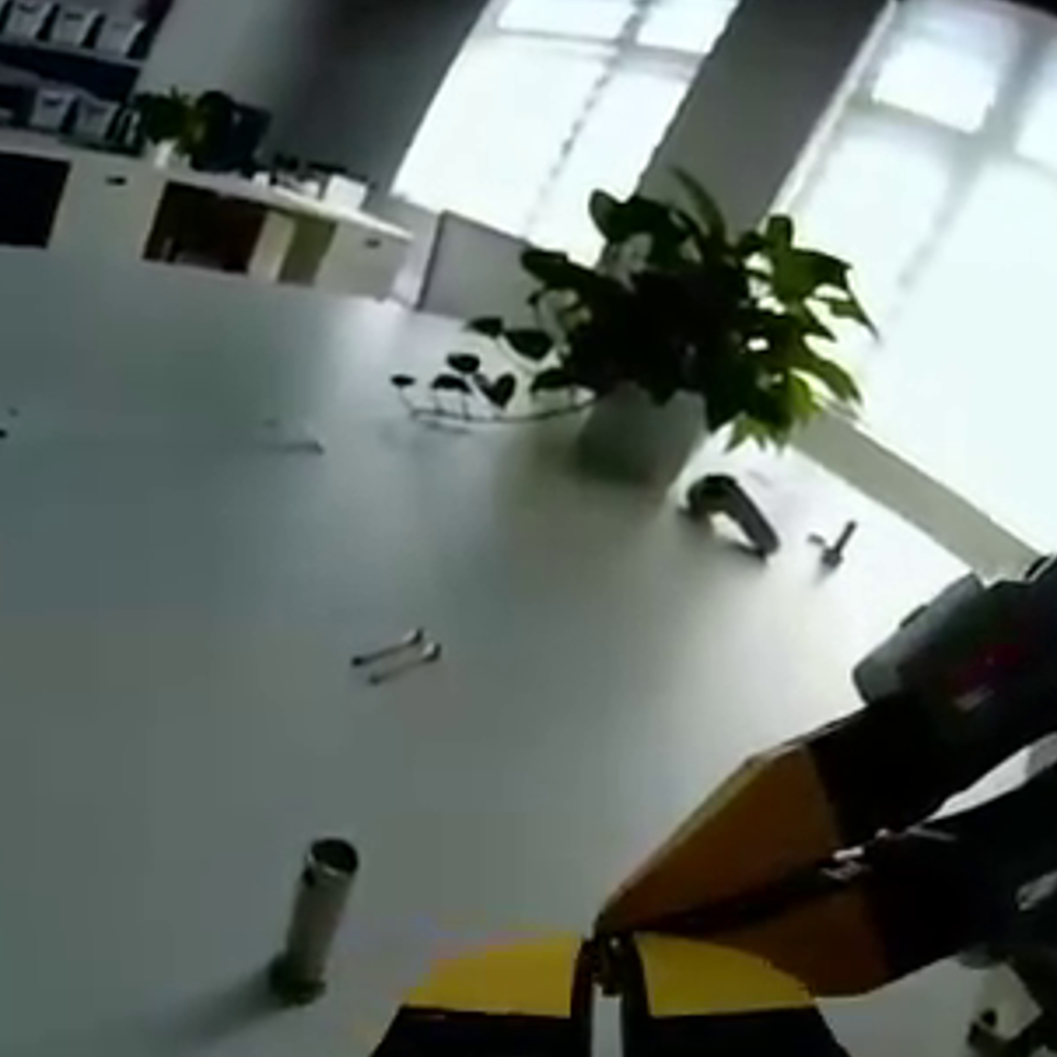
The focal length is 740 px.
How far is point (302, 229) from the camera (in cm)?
280.2
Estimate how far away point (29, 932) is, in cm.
15.4
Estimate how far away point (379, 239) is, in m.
2.80
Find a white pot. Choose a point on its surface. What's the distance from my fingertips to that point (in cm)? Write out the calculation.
Where the fingertips would meet: at (615, 957), depth ≈ 11.6 cm
White pot: at (638, 439), depth ≈ 83.5 cm
Ahead = object depth − fingertip depth = 83.5 − 11.6 = 71.9 cm
Right of the fingertips ≈ 4.7 cm
Down from the fingertips ≈ -25.5 cm
Distance = √(ahead² + right² + down²) = √(71.9² + 4.7² + (-25.5)²) = 76.4 cm
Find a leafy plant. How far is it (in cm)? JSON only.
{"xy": [708, 313], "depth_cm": 75.9}
